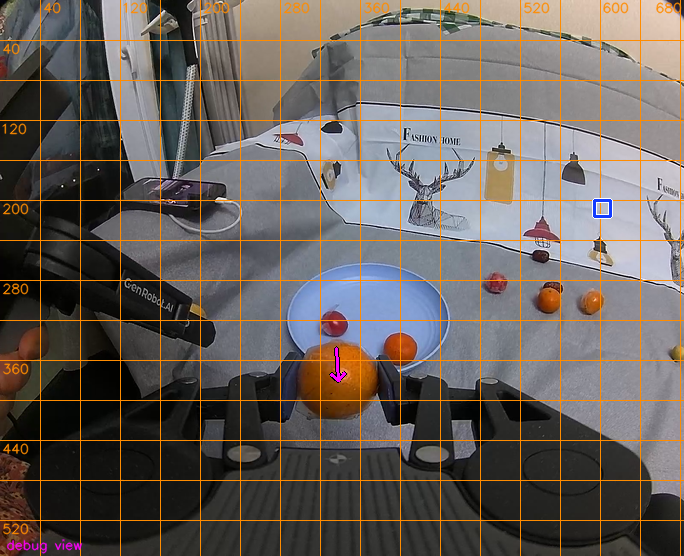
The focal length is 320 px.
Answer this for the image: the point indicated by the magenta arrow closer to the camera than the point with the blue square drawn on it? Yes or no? yes
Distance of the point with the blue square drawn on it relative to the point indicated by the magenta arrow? 26.7 inches
